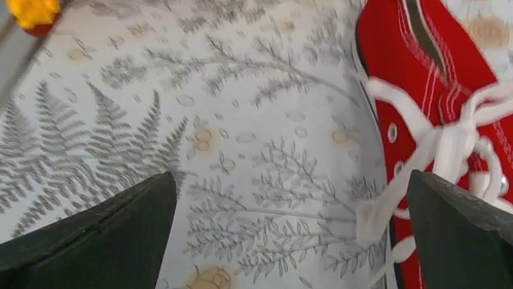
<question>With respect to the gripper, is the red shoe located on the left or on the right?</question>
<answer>Right.</answer>
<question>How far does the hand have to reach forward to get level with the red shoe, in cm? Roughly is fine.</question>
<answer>3 cm.</answer>
